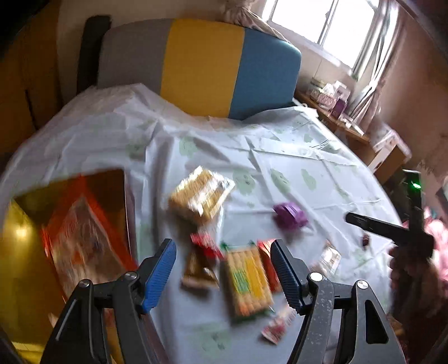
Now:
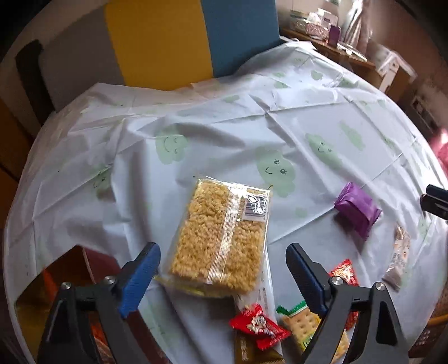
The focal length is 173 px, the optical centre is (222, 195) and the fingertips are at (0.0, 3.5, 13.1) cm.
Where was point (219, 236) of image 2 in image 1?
[200, 191]
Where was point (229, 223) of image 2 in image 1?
[208, 188]
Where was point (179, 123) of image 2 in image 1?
[195, 137]
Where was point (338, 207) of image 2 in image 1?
[277, 210]
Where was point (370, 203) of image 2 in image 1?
[301, 215]
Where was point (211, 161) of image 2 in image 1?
[207, 164]
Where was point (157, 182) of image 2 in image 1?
[174, 162]
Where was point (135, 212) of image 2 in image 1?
[154, 172]
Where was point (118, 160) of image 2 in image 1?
[154, 142]
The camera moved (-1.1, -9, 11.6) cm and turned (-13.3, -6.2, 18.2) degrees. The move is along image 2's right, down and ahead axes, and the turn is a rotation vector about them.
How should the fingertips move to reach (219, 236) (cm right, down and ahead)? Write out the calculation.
In image 1: (200, 191)
Lens distortion: small
Without the rotation = (200, 191) rotated by (13.3, 6.2, -18.2) degrees = (212, 155)
Parallax in y = 155 - 236 = -81 px
Pixels from centre = 155 - 195 = -40 px
Depth = (focal length * move down - pixels from centre * move ahead) / parallax = (173 * (-9) - (-40) * 11.6) / (-81) = (-1557 - (-464)) / (-81) = -1093 / (-81) = 13.5 cm
Right of the camera = (x - centre x) * depth / focal length = (219 - 222) * 13.5 / 173 = -0.2 cm
Down from the camera = (y - centre y) * depth / focal length = (236 - 195) * 13.5 / 173 = 3.2 cm
Offset = (right, down, depth) - fingertips = (-0.2, 3.2, 13.5) - (0.0, 3.5, 13.1) = (-0.2, -0.3, 0.4) cm
Between the fingers? maybe
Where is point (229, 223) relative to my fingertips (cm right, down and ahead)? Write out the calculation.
In image 1: (208, 188)
Lens distortion: small
Without the rotation = (208, 188) rotated by (13.3, 6.2, -18.2) degrees = (218, 149)
Parallax in y = 149 - 223 = -74 px
Pixels from centre = 149 - 195 = -46 px
Depth = (focal length * move down - pixels from centre * move ahead) / parallax = (173 * (-9) - (-46) * 11.6) / (-74) = (-1557 - (-533.6)) / (-74) = -1023.4 / (-74) = 13.8 cm
Right of the camera = (x - centre x) * depth / focal length = (229 - 222) * 13.8 / 173 = 0.6 cm
Down from the camera = (y - centre y) * depth / focal length = (223 - 195) * 13.8 / 173 = 2.2 cm
Offset = (right, down, depth) - fingertips = (0.6, 2.2, 13.8) - (0.0, 3.5, 13.1) = (0.6, -1.3, 0.7) cm
Between the fingers? maybe
